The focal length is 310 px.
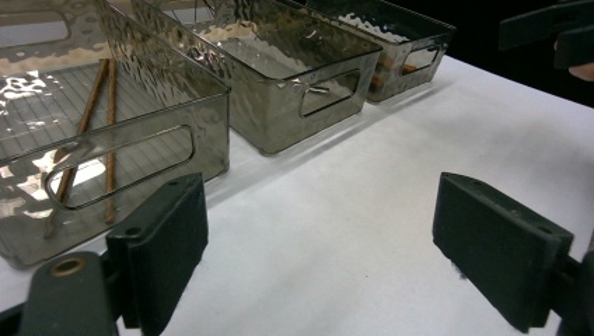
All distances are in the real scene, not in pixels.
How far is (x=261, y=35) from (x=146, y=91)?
0.20 m

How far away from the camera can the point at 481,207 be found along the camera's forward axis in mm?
75

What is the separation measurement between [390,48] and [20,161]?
1.078ft

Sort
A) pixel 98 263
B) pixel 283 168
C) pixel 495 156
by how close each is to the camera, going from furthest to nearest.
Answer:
pixel 495 156, pixel 283 168, pixel 98 263

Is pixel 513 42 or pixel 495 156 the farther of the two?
pixel 495 156

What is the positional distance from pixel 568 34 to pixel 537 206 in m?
0.15

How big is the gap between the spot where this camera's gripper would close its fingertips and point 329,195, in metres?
0.14

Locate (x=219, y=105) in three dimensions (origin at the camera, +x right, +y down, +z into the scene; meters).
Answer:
(-0.053, -0.043, 0.207)

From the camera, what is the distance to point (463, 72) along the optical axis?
50.4cm

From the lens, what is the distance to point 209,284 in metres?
0.18

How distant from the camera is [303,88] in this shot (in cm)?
25.3

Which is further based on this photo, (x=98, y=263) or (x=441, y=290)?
(x=441, y=290)

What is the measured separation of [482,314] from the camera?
191mm

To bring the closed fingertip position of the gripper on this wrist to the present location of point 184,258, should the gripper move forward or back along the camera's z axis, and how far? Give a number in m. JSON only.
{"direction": "back", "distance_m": 0.032}

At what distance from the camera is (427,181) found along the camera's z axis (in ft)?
0.93

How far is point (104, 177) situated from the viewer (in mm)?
233

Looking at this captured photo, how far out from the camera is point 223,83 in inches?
8.43

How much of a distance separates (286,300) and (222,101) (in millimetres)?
135

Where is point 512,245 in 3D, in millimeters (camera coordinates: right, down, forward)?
(48, 17, 67)

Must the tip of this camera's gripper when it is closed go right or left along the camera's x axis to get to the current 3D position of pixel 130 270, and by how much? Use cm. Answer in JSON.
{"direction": "left", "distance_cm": 4.4}

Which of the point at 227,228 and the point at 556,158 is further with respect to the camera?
the point at 556,158

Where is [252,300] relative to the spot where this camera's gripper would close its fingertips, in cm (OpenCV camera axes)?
(-3.6, 7.1, 6.7)

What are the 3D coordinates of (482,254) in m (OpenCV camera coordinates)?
(0.046, 0.021, 0.076)

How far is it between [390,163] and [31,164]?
10.47 inches

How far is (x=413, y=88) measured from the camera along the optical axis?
0.43 metres

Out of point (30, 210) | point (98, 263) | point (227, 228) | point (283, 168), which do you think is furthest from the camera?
point (283, 168)

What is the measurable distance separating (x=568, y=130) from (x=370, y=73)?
29.5 centimetres
